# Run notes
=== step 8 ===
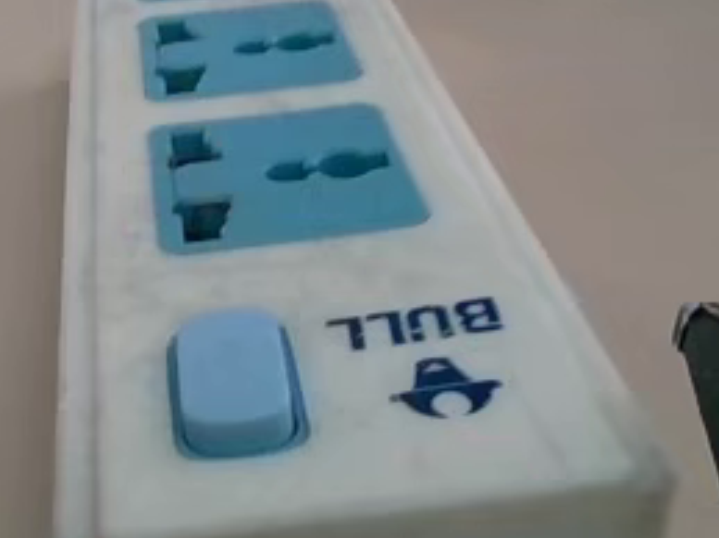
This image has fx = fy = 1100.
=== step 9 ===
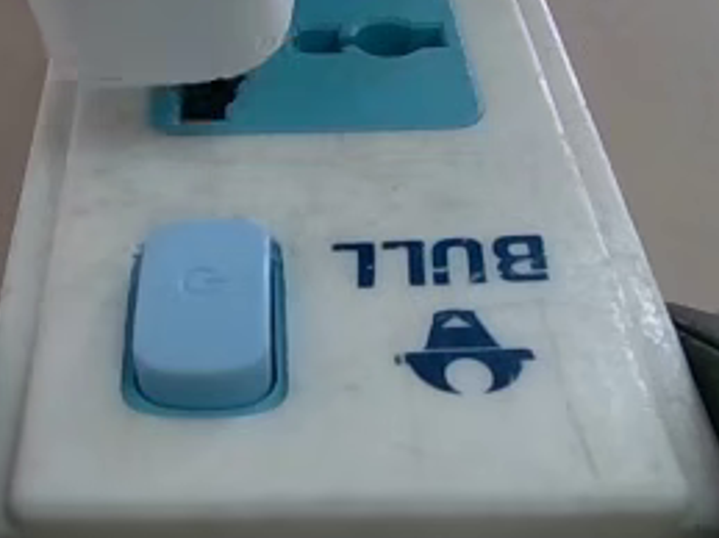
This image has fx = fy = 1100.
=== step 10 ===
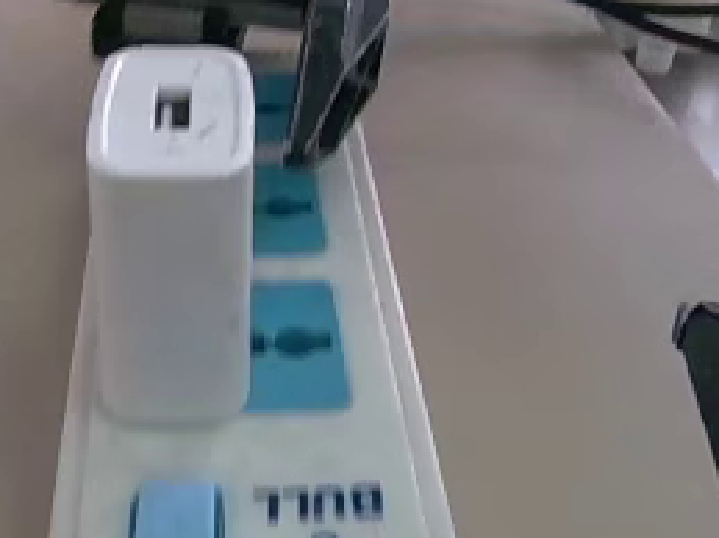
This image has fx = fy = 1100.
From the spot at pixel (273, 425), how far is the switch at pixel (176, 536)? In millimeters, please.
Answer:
28
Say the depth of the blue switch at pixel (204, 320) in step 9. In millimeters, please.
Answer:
86
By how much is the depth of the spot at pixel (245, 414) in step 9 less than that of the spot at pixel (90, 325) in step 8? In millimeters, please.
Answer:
23
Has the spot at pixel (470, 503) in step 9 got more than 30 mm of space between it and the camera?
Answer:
yep
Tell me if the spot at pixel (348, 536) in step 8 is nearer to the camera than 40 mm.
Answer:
nope
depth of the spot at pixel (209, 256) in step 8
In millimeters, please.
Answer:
116
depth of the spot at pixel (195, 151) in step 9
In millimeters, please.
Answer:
106
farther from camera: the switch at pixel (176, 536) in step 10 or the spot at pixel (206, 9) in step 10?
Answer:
spot at pixel (206, 9) in step 10
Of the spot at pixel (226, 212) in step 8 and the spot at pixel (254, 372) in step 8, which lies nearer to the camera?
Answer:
spot at pixel (254, 372) in step 8
